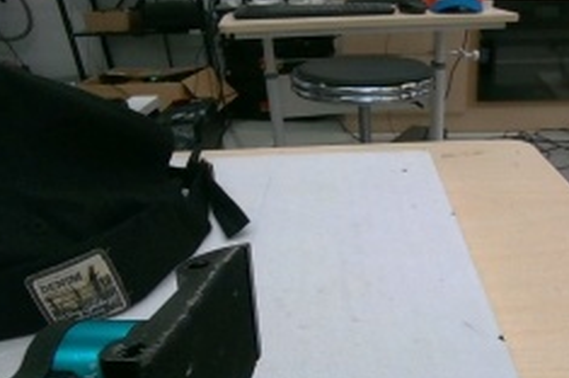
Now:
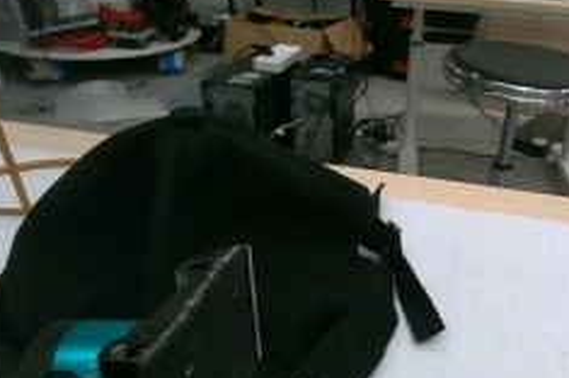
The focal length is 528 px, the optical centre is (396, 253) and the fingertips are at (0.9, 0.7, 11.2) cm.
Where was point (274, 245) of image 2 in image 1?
[70, 162]
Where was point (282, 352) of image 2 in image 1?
[76, 229]
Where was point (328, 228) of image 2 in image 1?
[130, 156]
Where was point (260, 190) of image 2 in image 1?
[49, 116]
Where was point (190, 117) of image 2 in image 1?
out of view
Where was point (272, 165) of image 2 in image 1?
[54, 93]
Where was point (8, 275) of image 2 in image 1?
out of view
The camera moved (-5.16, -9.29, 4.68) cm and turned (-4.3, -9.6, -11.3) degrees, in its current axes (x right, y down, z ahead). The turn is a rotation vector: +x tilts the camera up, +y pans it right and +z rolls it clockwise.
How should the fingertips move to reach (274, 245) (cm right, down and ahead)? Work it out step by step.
Same point in image 1: (70, 162)
Lens distortion: small
Without the rotation = (70, 162) rotated by (4.3, 9.6, 11.3) degrees = (202, 79)
Shift in y = 79 - 245 = -166 px
Pixels from centre = 79 - 253 = -174 px
Depth = (focal length * move down - pixels from centre * move ahead) / shift = (528 * (-9.29) - (-174) * 4.68) / (-166) = (-4905.12 - (-814.32)) / (-166) = -4090.8 / (-166) = 24.6 cm
Right of the camera = (x - centre x) * depth / focal length = (274 - 396) * 24.6 / 528 = -5.7 cm
Down from the camera = (y - centre y) * depth / focal length = (245 - 253) * 24.6 / 528 = -0.4 cm
Offset = (right, down, depth) - fingertips = (-5.7, -0.4, 24.6) - (0.9, 0.7, 11.2) = (-6.6, -1.1, 13.4) cm
Between the fingers? no
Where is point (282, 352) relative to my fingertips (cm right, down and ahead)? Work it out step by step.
Same point in image 1: (76, 229)
Lens distortion: small
Without the rotation = (76, 229) rotated by (4.3, 9.6, 11.3) degrees = (197, 143)
Shift in y = 143 - 352 = -209 px
Pixels from centre = 143 - 253 = -110 px
Depth = (focal length * move down - pixels from centre * move ahead) / shift = (528 * (-9.29) - (-110) * 4.68) / (-209) = (-4905.12 - (-514.8)) / (-209) = -4390.32 / (-209) = 21.0 cm
Right of the camera = (x - centre x) * depth / focal length = (282 - 396) * 21.0 / 528 = -4.5 cm
Down from the camera = (y - centre y) * depth / focal length = (352 - 253) * 21.0 / 528 = 3.9 cm
Offset = (right, down, depth) - fingertips = (-4.5, 3.9, 21.0) - (0.9, 0.7, 11.2) = (-5.4, 3.2, 9.8) cm
Between the fingers? no
